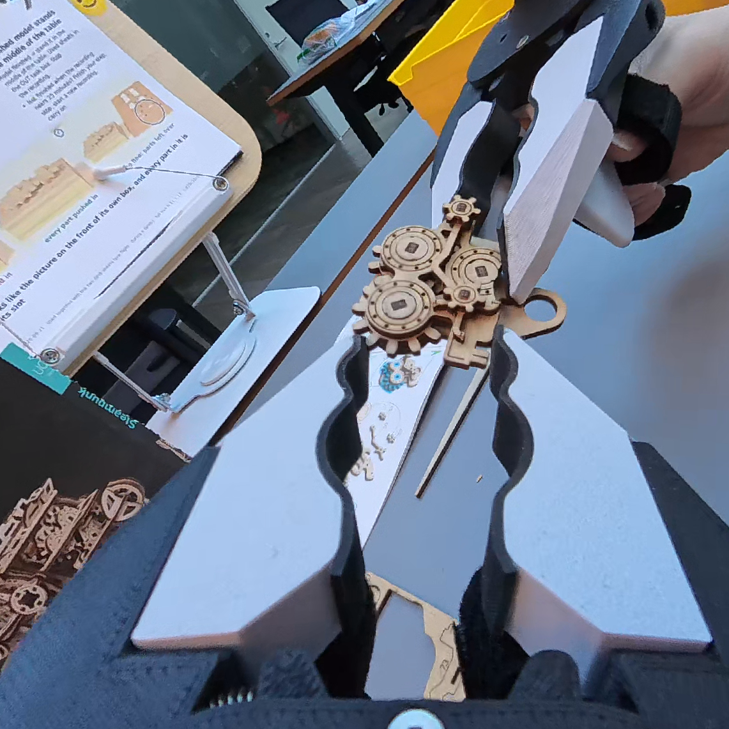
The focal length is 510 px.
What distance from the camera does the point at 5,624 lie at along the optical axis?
12.56 inches

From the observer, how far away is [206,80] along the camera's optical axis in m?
4.47

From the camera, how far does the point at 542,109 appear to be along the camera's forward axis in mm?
167

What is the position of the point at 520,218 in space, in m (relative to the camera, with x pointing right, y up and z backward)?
(0.048, 0.044, -0.152)

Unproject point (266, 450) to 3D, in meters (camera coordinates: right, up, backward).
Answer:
(-0.017, -0.016, -0.095)

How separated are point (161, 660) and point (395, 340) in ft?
0.32

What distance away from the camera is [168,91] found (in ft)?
1.58

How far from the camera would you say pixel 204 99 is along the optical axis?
0.49m

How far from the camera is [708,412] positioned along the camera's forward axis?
196mm

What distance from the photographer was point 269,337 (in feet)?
1.81

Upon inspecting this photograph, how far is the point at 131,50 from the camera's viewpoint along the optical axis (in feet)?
1.57

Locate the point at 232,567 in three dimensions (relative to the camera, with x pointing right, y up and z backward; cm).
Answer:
(-1.8, -2.9, -7.4)

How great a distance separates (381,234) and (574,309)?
0.31 m

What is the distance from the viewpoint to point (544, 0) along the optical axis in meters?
0.20
